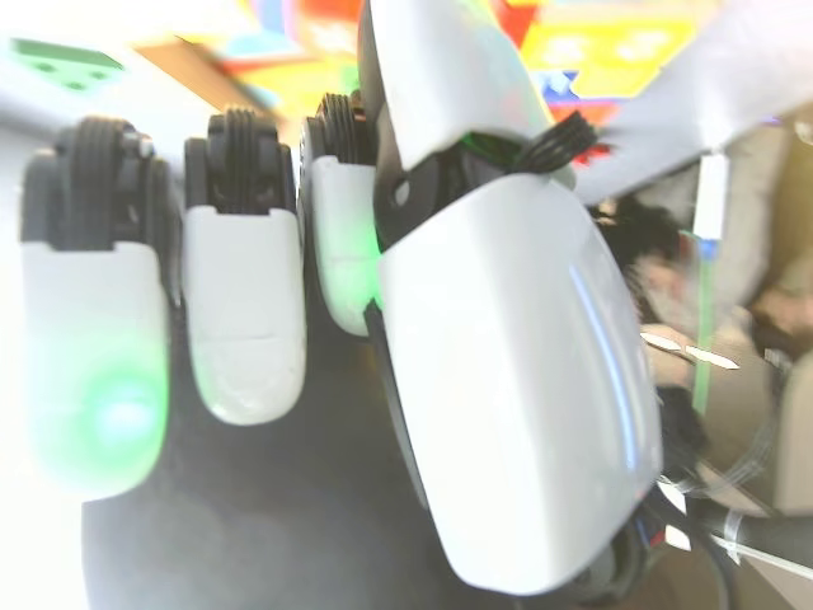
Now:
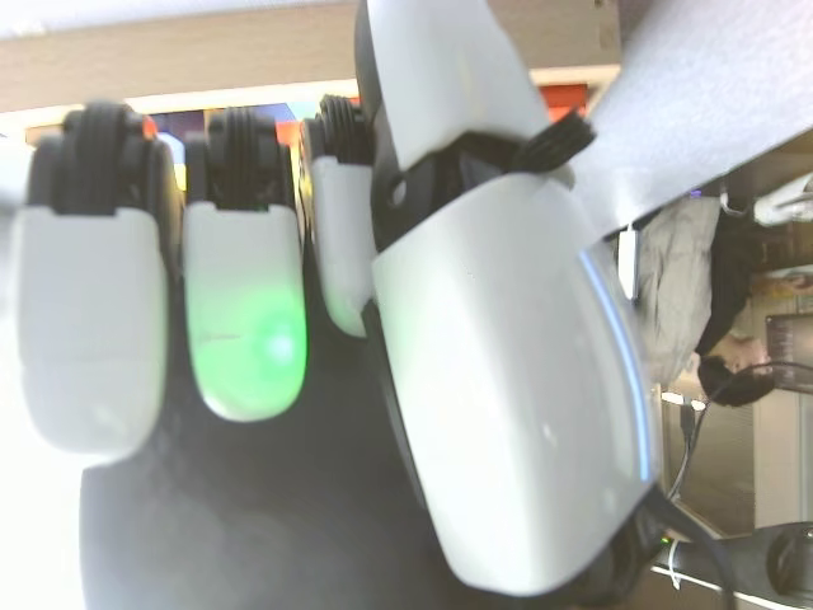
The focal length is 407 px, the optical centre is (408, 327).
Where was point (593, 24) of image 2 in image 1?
out of view
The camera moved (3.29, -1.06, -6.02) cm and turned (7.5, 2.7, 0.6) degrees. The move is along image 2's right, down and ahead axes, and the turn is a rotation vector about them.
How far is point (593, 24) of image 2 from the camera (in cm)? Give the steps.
Same point in image 1: out of view, so can't triangulate
Depth ≈ 13.1 cm
